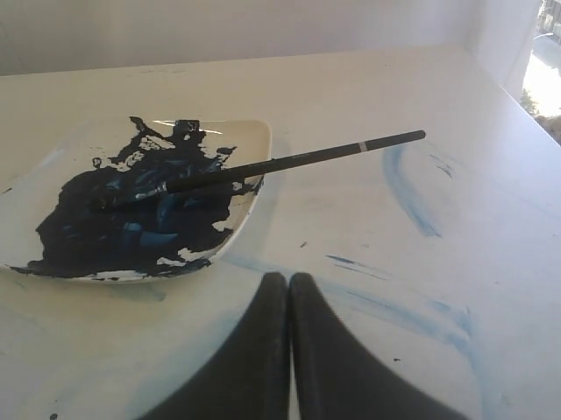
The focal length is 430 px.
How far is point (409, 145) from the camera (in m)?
0.47
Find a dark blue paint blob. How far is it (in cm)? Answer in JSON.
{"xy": [86, 241], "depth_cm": 37.1}
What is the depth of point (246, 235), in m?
0.37
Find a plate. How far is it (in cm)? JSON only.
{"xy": [55, 235], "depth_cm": 38.0}
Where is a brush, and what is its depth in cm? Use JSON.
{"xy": [237, 174], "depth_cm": 39.9}
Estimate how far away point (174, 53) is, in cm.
80.4
